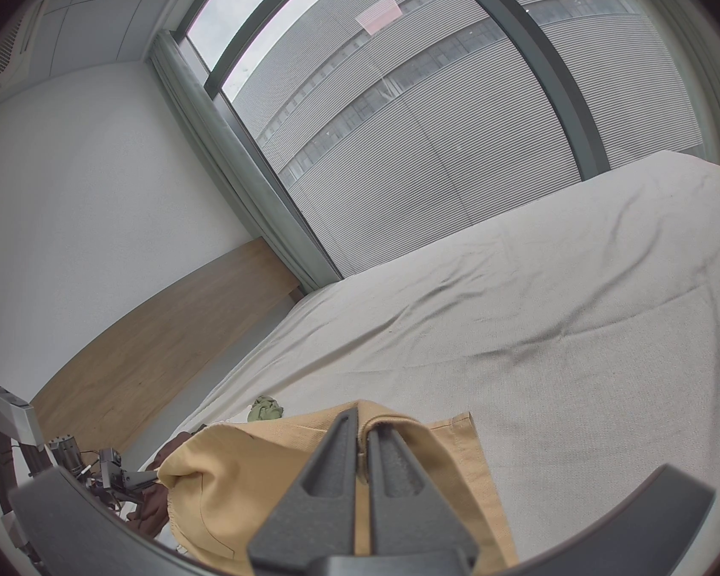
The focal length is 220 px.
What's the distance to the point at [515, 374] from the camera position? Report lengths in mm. 209 mm.
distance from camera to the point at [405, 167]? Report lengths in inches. 35.8 in.
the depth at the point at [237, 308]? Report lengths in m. 1.019 m.
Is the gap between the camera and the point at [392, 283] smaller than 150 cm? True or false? True.
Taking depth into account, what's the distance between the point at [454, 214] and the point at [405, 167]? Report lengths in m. 0.300 m.
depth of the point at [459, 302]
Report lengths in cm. 40.8 cm.
